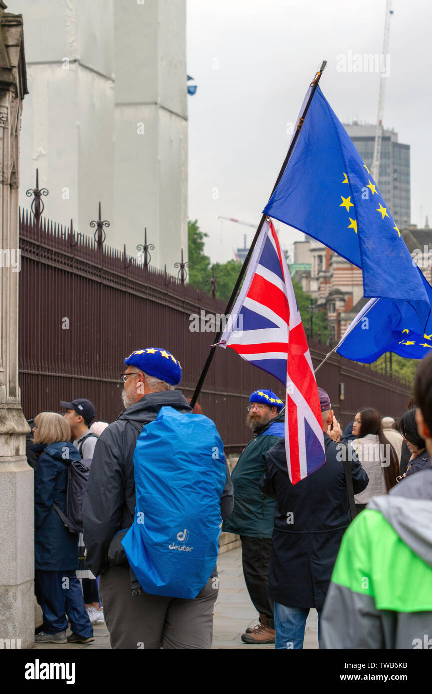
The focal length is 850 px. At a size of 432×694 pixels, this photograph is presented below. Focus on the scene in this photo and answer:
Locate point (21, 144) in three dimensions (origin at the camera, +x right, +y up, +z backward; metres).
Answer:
(-3.92, 4.08, -17.19)

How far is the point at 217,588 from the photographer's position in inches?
155

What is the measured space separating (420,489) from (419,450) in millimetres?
4361

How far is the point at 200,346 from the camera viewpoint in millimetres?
10812

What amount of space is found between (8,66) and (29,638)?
4.16 m

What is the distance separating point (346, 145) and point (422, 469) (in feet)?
7.36

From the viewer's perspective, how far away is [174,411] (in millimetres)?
3920

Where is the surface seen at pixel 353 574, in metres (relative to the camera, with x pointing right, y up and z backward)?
(0.29, -0.48, -1.80)

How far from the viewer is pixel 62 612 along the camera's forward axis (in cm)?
670

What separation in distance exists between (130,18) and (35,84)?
20.4 feet

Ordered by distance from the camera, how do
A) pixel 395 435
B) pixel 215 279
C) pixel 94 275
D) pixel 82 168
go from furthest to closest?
pixel 82 168, pixel 215 279, pixel 395 435, pixel 94 275

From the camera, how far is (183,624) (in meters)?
3.81

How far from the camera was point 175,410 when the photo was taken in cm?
399

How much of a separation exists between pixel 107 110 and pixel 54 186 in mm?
2366

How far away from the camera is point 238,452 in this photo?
42.6 feet

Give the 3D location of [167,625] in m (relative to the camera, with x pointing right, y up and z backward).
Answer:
(-0.22, -1.25, -3.84)

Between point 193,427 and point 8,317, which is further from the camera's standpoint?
point 8,317

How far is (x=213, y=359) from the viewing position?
1145 cm

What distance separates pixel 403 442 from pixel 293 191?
11.3 feet

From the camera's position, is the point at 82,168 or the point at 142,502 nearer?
the point at 142,502

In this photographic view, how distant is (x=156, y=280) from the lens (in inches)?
378
